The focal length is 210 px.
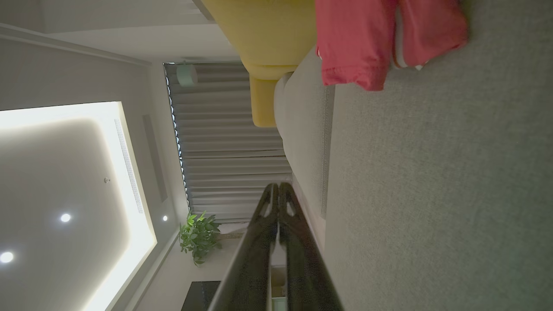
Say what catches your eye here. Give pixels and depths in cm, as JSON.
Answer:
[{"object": "green plant", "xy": [198, 236], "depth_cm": 335.2}]

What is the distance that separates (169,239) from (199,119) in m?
2.277

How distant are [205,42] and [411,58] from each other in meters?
2.428

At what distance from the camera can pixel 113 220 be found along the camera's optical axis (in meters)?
2.681

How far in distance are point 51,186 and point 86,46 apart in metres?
1.376

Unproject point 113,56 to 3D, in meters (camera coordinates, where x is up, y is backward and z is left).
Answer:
(1.330, -2.365, 1.873)

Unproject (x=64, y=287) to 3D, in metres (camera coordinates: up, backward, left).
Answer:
(-1.093, -1.913, 2.026)

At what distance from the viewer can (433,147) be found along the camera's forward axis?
13.8 cm

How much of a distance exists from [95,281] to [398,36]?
336.7cm

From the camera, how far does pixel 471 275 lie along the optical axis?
0.376ft

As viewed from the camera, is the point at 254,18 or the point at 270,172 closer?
the point at 254,18

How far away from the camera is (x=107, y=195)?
259.4 cm

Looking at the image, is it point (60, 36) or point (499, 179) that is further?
point (60, 36)

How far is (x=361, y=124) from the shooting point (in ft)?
0.782

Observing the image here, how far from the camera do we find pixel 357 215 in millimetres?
248

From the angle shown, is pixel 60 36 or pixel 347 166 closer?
pixel 347 166

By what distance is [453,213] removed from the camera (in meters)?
0.126

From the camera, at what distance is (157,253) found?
11.281 feet
